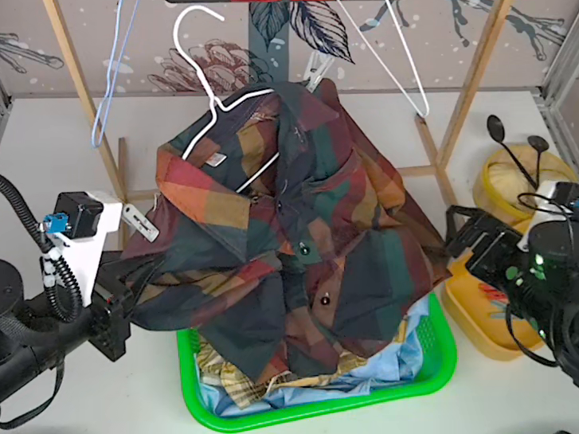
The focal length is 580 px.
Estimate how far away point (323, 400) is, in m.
0.763
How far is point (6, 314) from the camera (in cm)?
39.5
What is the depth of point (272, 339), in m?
0.726
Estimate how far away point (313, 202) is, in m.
0.750
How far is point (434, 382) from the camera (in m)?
0.770
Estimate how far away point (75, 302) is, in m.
0.458
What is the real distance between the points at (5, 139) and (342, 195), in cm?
75.2
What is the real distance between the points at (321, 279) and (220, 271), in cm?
17.2
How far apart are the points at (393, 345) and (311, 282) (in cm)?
15.2
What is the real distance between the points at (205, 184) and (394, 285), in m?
0.323
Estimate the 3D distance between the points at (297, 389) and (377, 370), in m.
0.120
